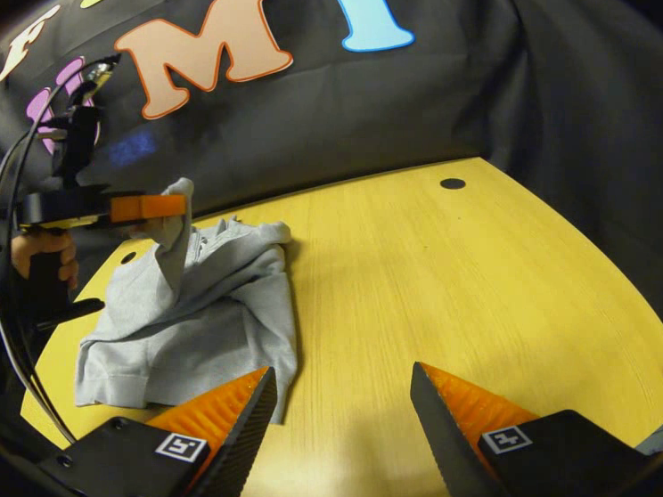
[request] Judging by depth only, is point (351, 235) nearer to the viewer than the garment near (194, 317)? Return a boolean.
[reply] false
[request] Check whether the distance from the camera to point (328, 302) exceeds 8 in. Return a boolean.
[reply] true
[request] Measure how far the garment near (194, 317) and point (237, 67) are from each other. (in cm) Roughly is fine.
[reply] Somewhere around 58 cm.
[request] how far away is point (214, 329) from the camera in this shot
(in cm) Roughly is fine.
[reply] Its depth is about 34 cm.
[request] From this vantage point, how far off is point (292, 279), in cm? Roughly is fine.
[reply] It's roughly 42 cm from the lens.
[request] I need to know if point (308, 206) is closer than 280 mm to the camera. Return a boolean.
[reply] false
